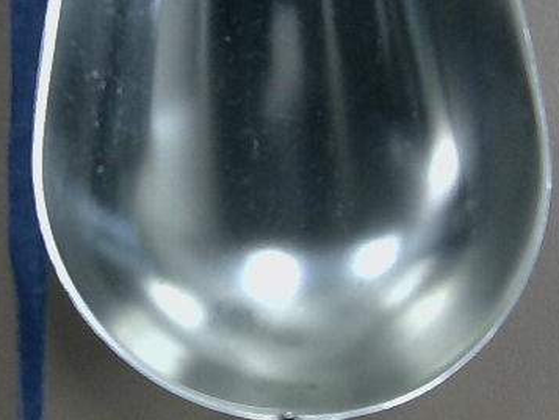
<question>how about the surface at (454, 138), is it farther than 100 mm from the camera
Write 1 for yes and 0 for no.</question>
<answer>1</answer>
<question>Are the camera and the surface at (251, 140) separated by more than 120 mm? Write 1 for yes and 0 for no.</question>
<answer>1</answer>
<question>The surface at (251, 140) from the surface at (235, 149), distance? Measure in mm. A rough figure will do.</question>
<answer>4</answer>
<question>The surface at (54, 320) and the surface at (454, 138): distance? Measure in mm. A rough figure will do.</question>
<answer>106</answer>
